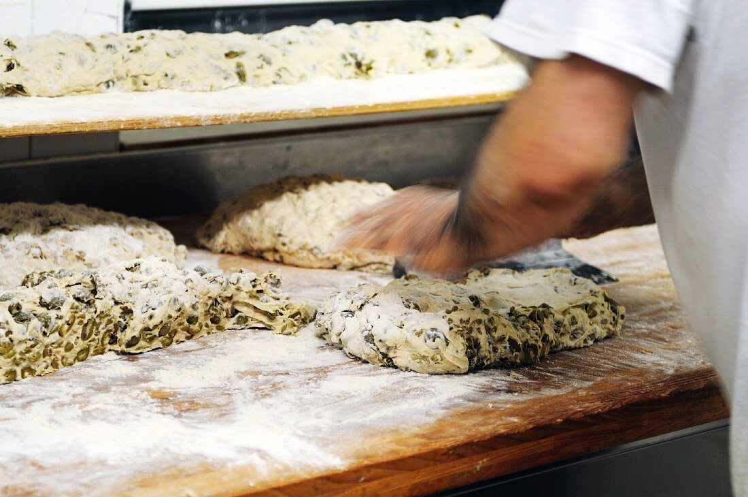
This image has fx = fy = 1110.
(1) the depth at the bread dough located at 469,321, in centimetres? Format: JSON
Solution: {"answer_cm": 106.1}
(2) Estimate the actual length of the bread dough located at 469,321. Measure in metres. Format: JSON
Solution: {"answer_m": 0.300}
